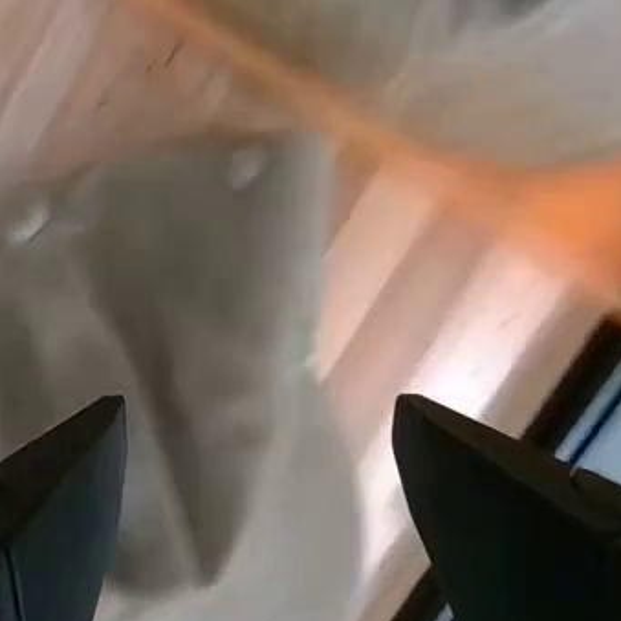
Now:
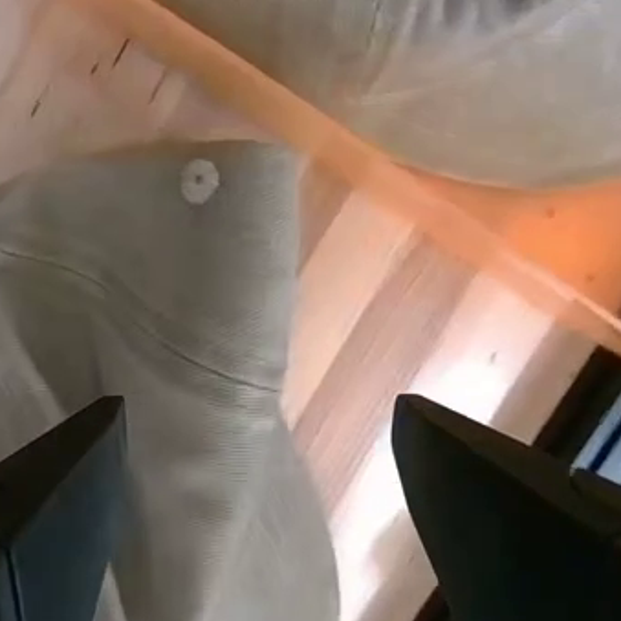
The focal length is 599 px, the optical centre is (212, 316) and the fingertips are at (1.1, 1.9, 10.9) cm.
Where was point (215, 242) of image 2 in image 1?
[251, 229]
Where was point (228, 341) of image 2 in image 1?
[260, 312]
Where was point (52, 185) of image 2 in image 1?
[117, 170]
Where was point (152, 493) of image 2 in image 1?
[199, 429]
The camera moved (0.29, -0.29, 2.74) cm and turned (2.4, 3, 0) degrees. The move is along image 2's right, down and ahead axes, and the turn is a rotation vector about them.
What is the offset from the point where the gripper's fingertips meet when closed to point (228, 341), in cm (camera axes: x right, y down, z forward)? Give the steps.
Match in image 1: (260, 312)
Lens distortion: small
Without the rotation = (260, 312) rotated by (-2.4, -3, 0) degrees = (229, 337)
Shift in y = 337 - 341 = -4 px, too small to triangulate
Depth by eye ≈ 13.4 cm
Right of the camera = (x - centre x) * depth / focal length = (228 - 212) * 13.4 / 599 = 0.4 cm
Down from the camera = (y - centre y) * depth / focal length = (341 - 316) * 13.4 / 599 = 0.6 cm
Offset = (right, down, depth) - fingertips = (0.4, 0.6, 13.4) - (1.1, 1.9, 10.9) = (-0.7, -1.3, 2.5) cm
Would closing now pinch that exact spot? no
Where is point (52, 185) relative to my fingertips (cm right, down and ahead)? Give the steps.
Match in image 1: (117, 170)
Lens distortion: small
Without the rotation = (117, 170) rotated by (-2.4, -3, 0) degrees = (86, 195)
Shift in x = 86 - 52 = 34 px
Pixels from centre = 86 - 212 = -126 px
Depth = (focal length * move right - pixels from centre * move ahead) / shift = (599 * 0.29 - (-126) * 2.74) / 34 = (173.71 - (-345.24)) / 34 = 518.95 / 34 = 15.3 cm
Right of the camera = (x - centre x) * depth / focal length = (52 - 212) * 15.3 / 599 = -4.1 cm
Down from the camera = (y - centre y) * depth / focal length = (185 - 316) * 15.3 / 599 = -3.3 cm
Offset = (right, down, depth) - fingertips = (-4.1, -3.3, 15.3) - (1.1, 1.9, 10.9) = (-5.2, -5.2, 4.4) cm
Would closing now pinch that exact spot? no
